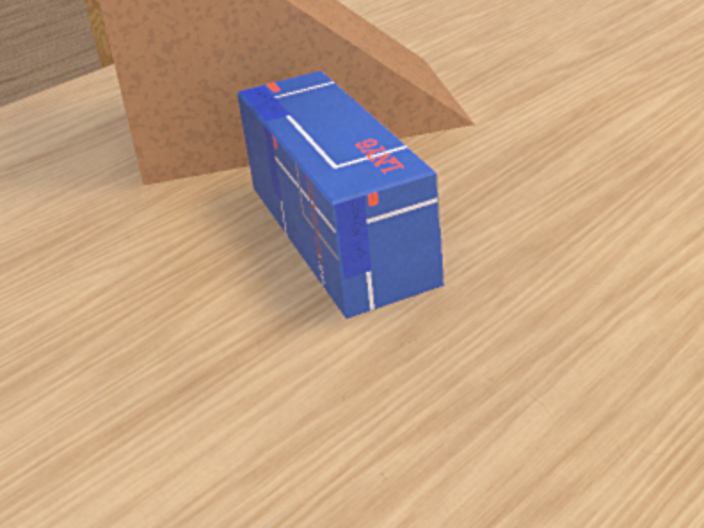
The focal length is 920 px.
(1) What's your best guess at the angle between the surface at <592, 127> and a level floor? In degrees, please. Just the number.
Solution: 0
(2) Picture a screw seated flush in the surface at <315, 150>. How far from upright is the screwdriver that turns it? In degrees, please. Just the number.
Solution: 0
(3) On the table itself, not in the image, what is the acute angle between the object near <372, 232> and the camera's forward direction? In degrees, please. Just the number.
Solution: 19
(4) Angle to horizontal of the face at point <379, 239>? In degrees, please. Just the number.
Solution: 90
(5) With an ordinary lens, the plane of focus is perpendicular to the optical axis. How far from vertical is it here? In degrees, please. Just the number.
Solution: 34
